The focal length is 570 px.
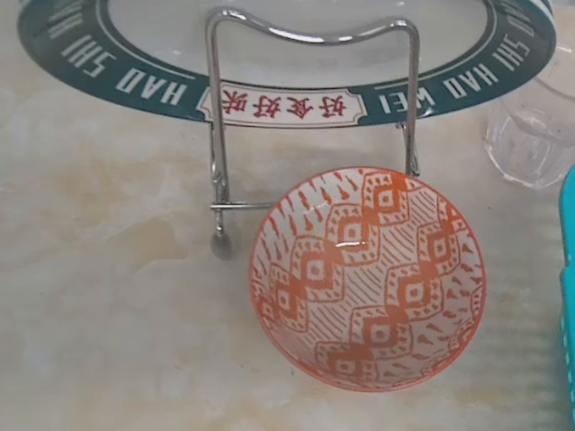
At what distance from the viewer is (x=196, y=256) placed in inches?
13.89

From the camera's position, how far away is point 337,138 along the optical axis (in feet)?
1.268

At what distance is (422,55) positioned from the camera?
0.273 meters

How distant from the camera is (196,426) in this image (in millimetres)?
307

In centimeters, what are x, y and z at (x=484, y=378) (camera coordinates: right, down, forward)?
(11.2, 8.7, 30.5)

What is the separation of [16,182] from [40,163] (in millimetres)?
16

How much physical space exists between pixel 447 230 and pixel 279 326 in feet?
0.330

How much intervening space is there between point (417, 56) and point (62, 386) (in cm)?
23.2

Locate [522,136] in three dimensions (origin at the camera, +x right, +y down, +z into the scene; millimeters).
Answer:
(141, -46, 330)

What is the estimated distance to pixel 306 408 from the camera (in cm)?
30.6

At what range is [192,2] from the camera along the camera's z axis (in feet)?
0.813

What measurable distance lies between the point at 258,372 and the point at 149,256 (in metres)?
0.087

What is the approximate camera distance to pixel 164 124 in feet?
1.305

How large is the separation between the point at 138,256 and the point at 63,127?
9.1cm

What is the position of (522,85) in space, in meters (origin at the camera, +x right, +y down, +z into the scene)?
(0.114, -0.061, 0.272)

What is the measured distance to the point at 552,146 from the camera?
32.6cm

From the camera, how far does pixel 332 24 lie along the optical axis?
0.832 ft

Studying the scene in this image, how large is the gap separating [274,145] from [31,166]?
131 millimetres
